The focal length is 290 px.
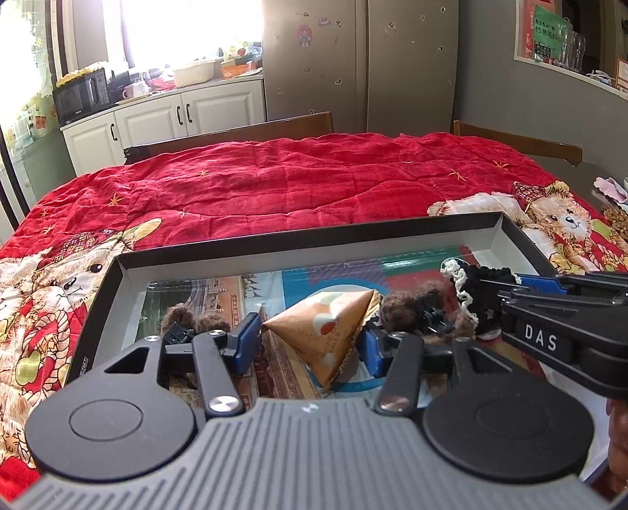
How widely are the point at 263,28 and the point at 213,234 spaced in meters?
1.101

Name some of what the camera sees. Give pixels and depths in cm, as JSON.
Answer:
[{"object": "packet", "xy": [334, 334], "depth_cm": 13.2}, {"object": "tray", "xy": [314, 245], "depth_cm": 20.9}]

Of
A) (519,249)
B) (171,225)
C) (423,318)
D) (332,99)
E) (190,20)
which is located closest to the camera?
(423,318)

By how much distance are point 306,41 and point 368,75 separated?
0.311 metres

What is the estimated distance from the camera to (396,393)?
0.213 ft

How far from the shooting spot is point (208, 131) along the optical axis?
1.487m

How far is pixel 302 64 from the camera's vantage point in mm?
1046

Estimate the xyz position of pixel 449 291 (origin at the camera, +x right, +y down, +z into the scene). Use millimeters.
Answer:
(81, 24, 156)

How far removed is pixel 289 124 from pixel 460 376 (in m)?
0.579

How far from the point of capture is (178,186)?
1.136 feet

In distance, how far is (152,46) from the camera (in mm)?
1441

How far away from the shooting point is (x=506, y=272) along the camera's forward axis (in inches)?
6.46

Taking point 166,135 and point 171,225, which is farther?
point 166,135

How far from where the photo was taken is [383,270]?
212 millimetres

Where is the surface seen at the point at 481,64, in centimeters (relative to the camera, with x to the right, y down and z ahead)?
(79.3, -86.5, 99.0)

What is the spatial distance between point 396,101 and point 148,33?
1.740m

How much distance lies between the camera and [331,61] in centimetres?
104.7

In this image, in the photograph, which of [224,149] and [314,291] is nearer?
[314,291]
